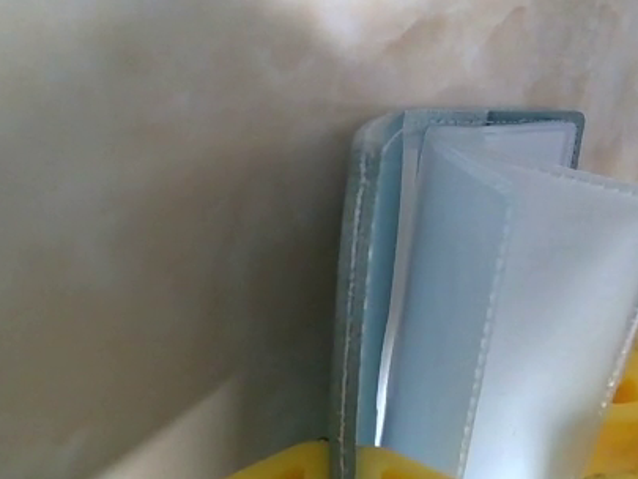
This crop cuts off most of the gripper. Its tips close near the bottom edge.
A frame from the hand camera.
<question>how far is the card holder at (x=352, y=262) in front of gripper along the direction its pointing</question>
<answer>9mm</answer>
